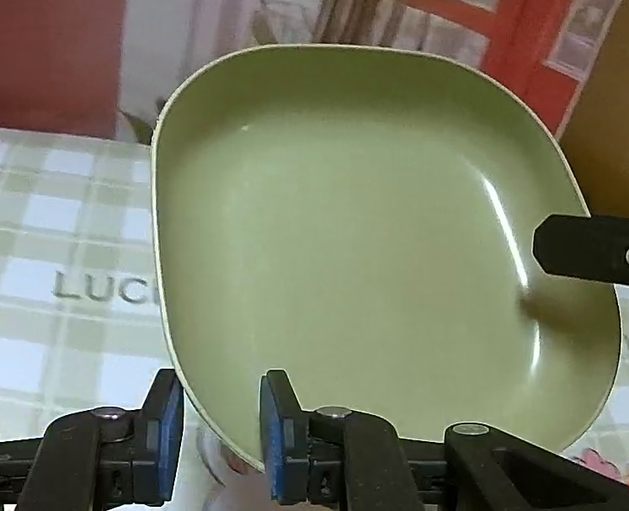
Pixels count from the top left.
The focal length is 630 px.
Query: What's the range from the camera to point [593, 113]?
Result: Close to 57.6 cm.
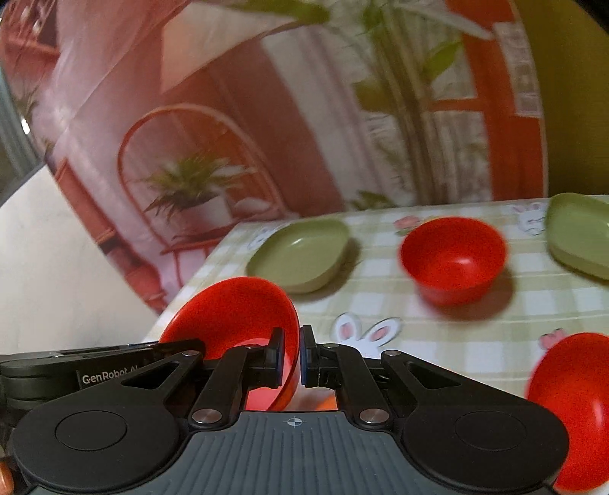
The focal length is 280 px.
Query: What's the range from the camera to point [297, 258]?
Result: Close to 43.1 cm.
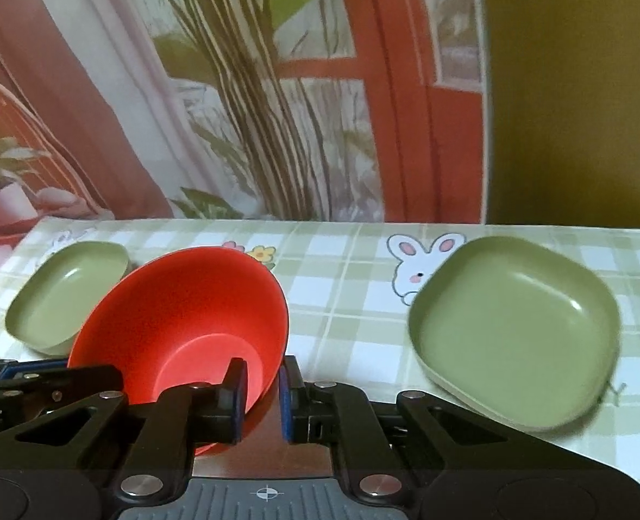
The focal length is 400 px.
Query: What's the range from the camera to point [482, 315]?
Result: Close to 28.9 cm.
